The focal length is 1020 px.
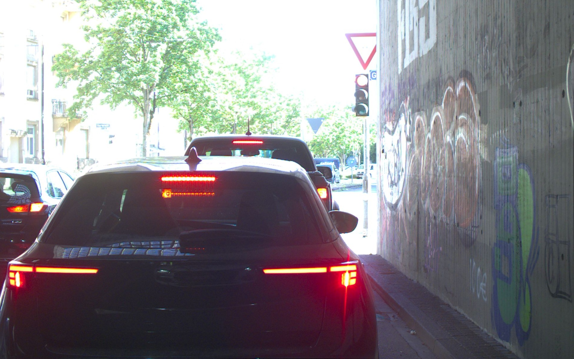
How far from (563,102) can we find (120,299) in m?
3.36

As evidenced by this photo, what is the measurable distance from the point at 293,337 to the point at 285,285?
0.76 feet

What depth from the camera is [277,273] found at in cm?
440

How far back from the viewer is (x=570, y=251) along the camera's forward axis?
21.1 ft

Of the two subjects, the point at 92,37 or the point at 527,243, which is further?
the point at 92,37

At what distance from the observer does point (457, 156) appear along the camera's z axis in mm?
10043

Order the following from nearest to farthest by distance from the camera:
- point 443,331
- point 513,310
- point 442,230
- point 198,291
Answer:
point 198,291 → point 513,310 → point 443,331 → point 442,230

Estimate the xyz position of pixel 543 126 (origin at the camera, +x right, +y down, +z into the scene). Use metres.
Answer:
(1.74, -0.33, 6.89)

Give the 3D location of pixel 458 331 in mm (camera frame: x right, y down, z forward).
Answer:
(1482, 1320, 8750)

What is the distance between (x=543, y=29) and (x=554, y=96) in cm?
56

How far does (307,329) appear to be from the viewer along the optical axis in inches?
171

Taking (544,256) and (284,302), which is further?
(544,256)

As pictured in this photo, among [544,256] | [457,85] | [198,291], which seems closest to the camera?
[198,291]

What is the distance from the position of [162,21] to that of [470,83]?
47.0m

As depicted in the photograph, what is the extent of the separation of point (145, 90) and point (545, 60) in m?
58.1

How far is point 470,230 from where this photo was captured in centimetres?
945

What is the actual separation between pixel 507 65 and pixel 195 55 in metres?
49.1

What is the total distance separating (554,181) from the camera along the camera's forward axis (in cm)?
668

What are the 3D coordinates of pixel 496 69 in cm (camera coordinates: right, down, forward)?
(171, -85, 828)

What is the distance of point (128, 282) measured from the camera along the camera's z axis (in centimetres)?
415

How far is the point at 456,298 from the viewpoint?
10067mm

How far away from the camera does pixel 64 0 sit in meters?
61.8

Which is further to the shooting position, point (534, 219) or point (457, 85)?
point (457, 85)
